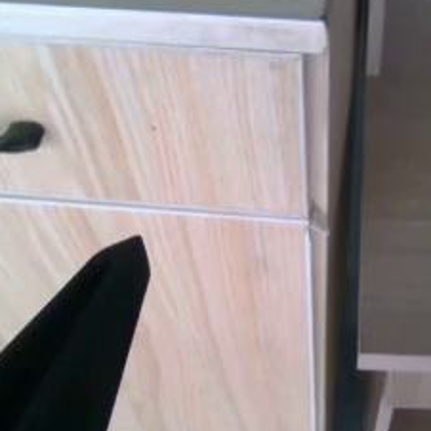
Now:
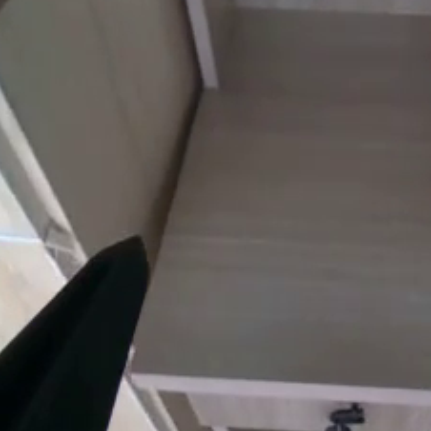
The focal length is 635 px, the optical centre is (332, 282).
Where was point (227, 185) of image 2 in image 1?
[411, 171]
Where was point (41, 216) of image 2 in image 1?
[309, 198]
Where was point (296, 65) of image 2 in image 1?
out of view
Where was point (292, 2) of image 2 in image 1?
out of view
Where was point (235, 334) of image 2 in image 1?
out of view
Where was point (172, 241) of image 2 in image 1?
[371, 225]
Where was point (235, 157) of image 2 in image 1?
[411, 143]
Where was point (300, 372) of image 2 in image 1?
out of view
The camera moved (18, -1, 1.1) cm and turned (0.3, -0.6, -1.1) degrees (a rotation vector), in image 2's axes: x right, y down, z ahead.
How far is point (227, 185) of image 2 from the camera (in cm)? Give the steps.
In image 1: (411, 171)
Lens distortion: small
Corrected for the turn = (411, 171) rotated by (-0.3, 0.6, 1.1) degrees = (420, 176)
Parallax in x = 420 - 227 = 193 px
Pixels from centre = 420 - 332 = 88 px
Depth = (focal length × move right - pixels from centre × move ahead) / parallax = (635 × 18 - 88 × 1.1) / 193 = (11430 - 96.8) / 193 = 11333.2 / 193 = 58.7 cm
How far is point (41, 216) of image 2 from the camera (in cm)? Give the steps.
In image 1: (309, 198)
Lens distortion: small
Corrected for the turn = (309, 198) rotated by (-0.3, 0.6, 1.1) degrees = (317, 201)
Parallax in x = 317 - 41 = 276 px
Pixels from centre = 317 - 332 = -15 px
Depth = (focal length × move right - pixels from centre × move ahead) / parallax = (635 × 18 - (-15) × 1.1) / 276 = (11430 - (-16.5)) / 276 = 11446.5 / 276 = 41.5 cm
